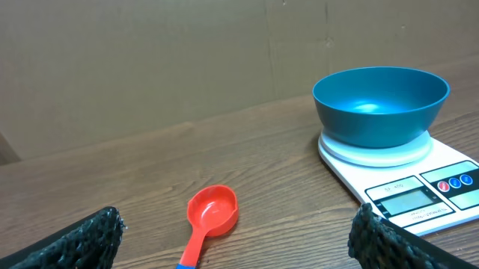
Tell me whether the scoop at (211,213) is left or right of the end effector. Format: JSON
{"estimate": "left"}
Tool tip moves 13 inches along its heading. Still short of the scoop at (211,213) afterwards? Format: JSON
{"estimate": false}
